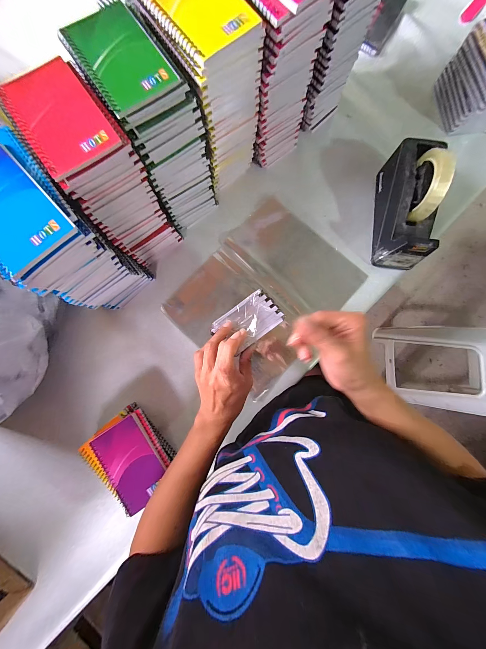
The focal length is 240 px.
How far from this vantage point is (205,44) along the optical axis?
24.3 centimetres

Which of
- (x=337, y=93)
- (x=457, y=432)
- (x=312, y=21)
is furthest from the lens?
(x=457, y=432)

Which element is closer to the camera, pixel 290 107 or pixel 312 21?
pixel 312 21

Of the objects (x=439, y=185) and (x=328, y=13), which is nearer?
(x=328, y=13)

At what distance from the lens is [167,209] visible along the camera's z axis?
1.295 feet

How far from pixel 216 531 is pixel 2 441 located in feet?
1.448

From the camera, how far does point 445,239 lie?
116.7 centimetres

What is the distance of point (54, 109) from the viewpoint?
25.4 cm

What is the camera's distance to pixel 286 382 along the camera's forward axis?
1.427ft

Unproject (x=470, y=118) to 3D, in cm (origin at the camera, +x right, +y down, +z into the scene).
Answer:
(42.6, -38.8, 44.1)

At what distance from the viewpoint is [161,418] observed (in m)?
0.428

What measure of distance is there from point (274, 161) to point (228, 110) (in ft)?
0.608

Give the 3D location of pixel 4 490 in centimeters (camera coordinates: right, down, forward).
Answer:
(-40.9, 28.3, 41.3)

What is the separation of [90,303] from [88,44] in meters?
0.304

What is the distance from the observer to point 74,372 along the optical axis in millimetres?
432

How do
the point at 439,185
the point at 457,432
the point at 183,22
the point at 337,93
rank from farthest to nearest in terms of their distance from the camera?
the point at 457,432
the point at 337,93
the point at 439,185
the point at 183,22

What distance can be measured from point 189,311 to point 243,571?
36.5 centimetres

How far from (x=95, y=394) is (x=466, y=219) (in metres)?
1.875

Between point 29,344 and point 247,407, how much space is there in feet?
1.141

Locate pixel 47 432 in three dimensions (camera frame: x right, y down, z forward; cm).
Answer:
(-34.0, 18.6, 41.7)

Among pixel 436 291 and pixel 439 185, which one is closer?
pixel 439 185

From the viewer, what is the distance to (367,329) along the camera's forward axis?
125.1 cm

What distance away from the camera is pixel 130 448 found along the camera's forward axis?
0.370 m
